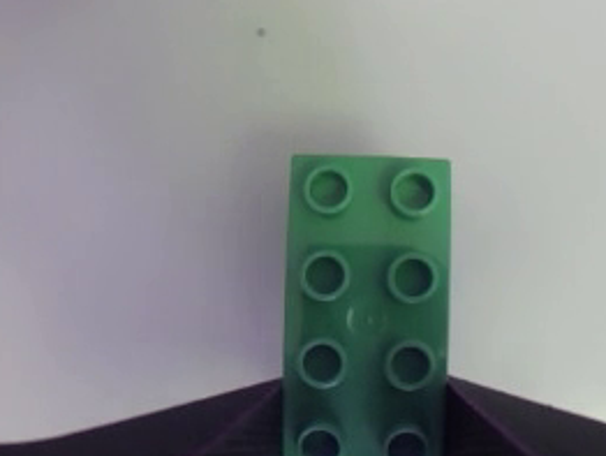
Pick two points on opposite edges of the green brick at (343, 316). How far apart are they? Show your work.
Real size ≈ 3.0 cm
Edges: (284, 315), (446, 320)
Size in the image = √((446 - 284)² + (320 - 315)²) = 162 px
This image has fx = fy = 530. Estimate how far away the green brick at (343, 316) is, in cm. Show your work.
Distance = focal length · real size / size in the image = 530 · 3.0 / 162 = 9.8 cm
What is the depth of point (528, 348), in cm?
13.5
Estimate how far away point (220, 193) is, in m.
0.14
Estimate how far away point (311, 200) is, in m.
0.10
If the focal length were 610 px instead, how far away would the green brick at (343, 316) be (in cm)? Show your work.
Distance = focal length · real size / size in the image = 610 · 3.0 / 162 = 11.3 cm
